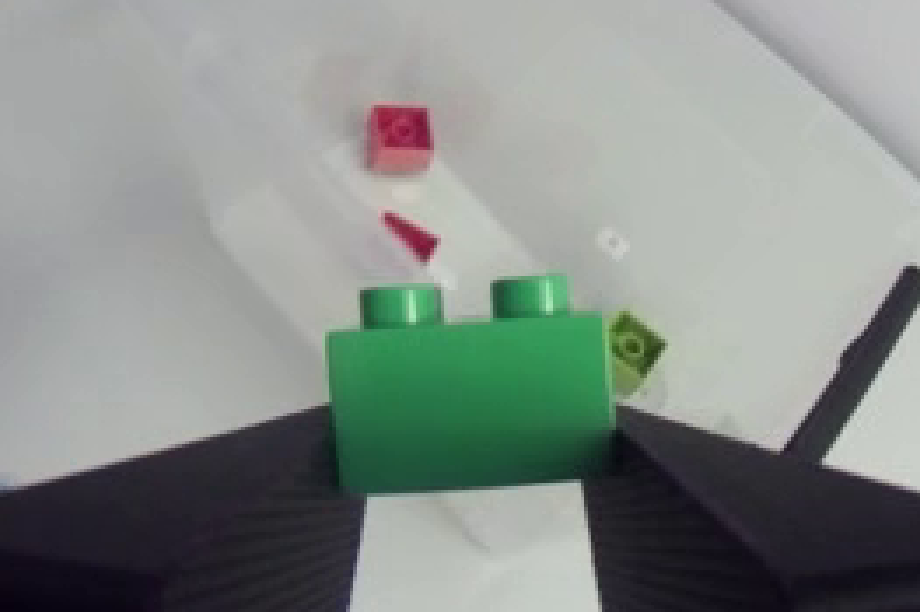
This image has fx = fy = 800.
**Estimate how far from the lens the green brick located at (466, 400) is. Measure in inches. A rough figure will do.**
4 inches.

